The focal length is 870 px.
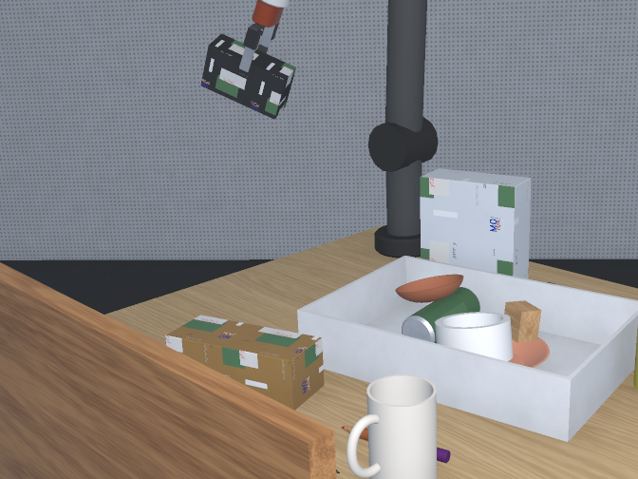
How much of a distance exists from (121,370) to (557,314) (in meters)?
0.726

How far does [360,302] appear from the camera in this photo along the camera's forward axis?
1253 mm

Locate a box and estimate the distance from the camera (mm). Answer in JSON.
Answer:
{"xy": [476, 220], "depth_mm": 1262}

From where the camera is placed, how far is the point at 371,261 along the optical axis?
1548mm

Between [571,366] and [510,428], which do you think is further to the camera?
[571,366]

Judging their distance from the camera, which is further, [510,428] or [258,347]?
[258,347]

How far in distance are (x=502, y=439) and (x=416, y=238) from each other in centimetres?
64.1

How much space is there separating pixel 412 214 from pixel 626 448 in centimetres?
70.7

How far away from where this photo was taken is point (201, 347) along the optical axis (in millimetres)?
1085

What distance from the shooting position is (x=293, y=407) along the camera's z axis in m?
1.038

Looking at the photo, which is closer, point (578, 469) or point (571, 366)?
point (578, 469)

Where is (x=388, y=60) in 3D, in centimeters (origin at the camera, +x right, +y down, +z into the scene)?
(12.0, -30.7, 148.7)

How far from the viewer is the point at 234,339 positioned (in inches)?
42.76

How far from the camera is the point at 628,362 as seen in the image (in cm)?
107.6

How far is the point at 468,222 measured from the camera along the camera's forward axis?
127.0 cm

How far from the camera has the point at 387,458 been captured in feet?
2.814

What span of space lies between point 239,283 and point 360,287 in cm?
29.7

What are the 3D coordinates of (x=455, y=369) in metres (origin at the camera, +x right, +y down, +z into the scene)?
(0.159, 0.152, 1.011)
